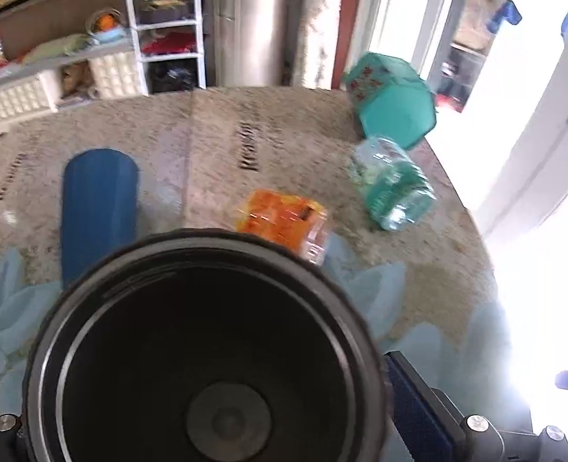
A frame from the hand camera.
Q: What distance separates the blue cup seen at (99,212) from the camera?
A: 20.8 cm
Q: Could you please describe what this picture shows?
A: A large dark round object fills the foreground above a speckled surface with a leaf pattern, where several colourful cup-like items lie, with shelves and baskets in the background.
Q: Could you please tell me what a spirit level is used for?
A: A spirit level is used to check whether a surface is perfectly horizontal or vertical.
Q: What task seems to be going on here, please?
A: Possibly handling or sorting cups
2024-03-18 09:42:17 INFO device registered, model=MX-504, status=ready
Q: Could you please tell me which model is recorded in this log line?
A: The model recorded is MX-504.
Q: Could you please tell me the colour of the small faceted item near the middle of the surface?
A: It is orange.
